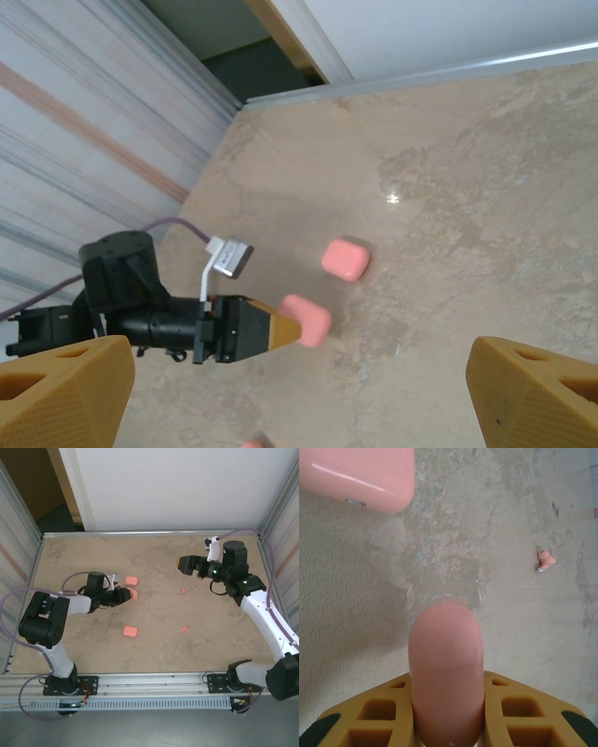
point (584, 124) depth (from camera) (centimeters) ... 36.6
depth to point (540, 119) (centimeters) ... 39.7
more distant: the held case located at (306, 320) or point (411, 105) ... point (411, 105)
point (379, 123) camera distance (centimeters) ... 54.8
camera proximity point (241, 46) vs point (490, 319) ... point (490, 319)
